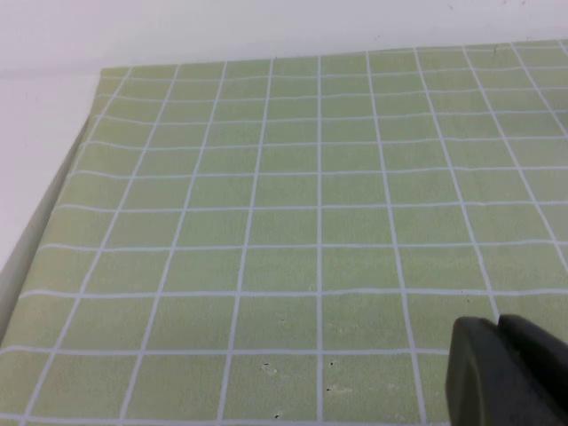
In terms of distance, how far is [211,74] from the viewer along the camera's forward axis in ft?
1.953

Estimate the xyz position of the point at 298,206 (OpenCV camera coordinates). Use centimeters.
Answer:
(1.4, -1.1, 41.2)

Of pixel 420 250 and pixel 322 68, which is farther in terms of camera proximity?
pixel 322 68

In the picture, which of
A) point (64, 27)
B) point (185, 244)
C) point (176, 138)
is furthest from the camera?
point (64, 27)

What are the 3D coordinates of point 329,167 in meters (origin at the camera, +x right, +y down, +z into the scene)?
(0.041, -0.044, 0.448)

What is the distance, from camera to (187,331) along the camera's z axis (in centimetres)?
33.1

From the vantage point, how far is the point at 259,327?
0.329 m

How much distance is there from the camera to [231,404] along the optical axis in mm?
292

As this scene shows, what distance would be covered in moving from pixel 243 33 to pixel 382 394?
462 mm

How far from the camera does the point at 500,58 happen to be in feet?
1.876

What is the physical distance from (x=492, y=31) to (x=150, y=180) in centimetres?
42.8

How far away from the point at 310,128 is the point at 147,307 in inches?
9.23

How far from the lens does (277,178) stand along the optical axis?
441 mm

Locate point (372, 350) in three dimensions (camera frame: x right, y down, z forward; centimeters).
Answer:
(5.3, 7.5, 31.0)

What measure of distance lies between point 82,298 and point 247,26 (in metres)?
0.386

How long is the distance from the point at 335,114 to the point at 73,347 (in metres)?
0.312

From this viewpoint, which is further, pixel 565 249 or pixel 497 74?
pixel 497 74

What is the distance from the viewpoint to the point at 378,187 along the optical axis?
1.387 ft

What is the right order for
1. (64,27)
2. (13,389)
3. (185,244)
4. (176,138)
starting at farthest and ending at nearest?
(64,27), (176,138), (185,244), (13,389)

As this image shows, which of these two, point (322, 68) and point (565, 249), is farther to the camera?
point (322, 68)

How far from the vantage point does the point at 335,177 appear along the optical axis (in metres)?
0.436

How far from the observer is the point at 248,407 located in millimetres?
289

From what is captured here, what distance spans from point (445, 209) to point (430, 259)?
2.17 inches
